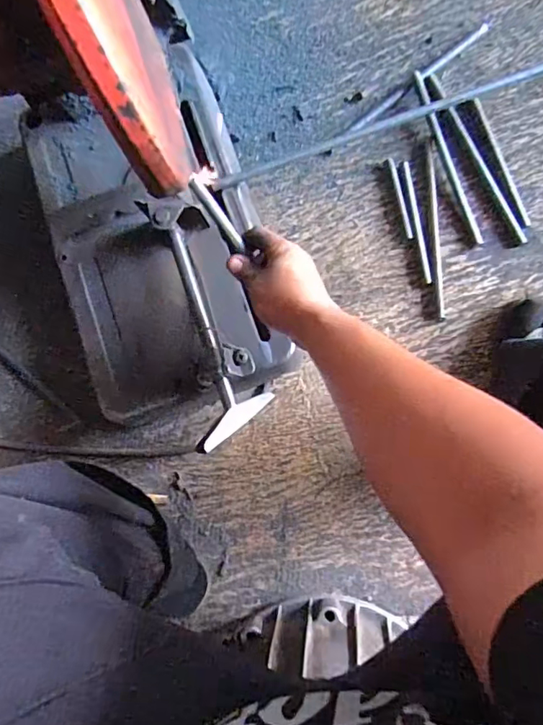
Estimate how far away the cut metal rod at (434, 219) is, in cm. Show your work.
Endpoints: (428, 140), (440, 320)
Real size ~ 23.3 cm
Apparent size = sqrt((440 - 428)**2 + (320 - 140)**2) = 180 px
Focal length ~ 510 px
Distance = focal length * real size / apparent size = 510 * 23.3 / 180 = 66.0 cm
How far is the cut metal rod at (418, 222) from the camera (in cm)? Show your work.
Endpoints: (404, 161), (428, 284)
Real size ~ 16.3 cm
Apparent size = sqrt((428 - 404)**2 + (284 - 161)**2) = 125 px
Distance = focal length * real size / apparent size = 510 * 16.3 / 125 = 66.5 cm
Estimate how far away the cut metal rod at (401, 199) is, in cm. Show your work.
Endpoints: (389, 158), (411, 239)
Real size ~ 11.0 cm
Apparent size = sqrt((411 - 389)**2 + (239 - 158)**2) = 84 px
Distance = focal length * real size / apparent size = 510 * 11.0 / 84 = 66.8 cm
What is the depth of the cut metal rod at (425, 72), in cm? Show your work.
Endpoints: (349, 132), (488, 22)
Real size ~ 23.7 cm
Apparent size = sqrt((488 - 349)**2 + (132 - 22)**2) = 177 px
Distance = focal length * real size / apparent size = 510 * 23.7 / 177 = 68.3 cm
